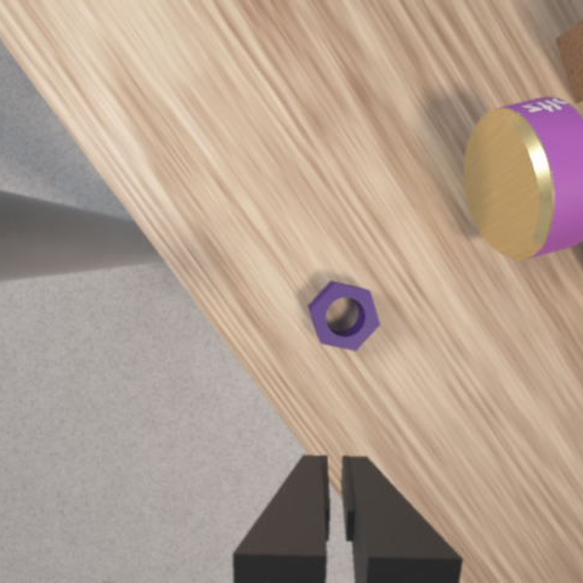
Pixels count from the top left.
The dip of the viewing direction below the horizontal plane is 84°.
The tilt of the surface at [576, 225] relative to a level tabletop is 41°.
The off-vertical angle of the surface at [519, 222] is 0°.
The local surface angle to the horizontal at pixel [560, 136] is 23°.
